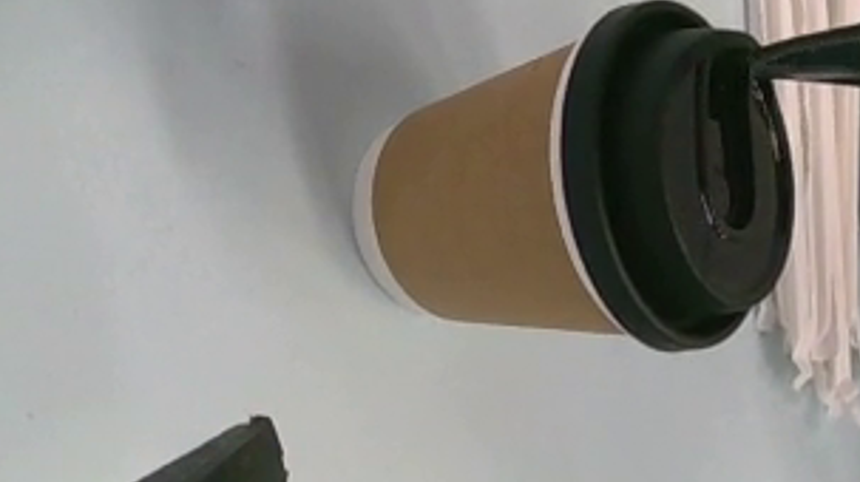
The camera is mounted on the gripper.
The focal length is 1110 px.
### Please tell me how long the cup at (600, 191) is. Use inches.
It measures roughly 4.6 in.

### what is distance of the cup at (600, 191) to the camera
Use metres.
I'd estimate 0.254 m.

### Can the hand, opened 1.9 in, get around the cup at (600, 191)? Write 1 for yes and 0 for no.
0

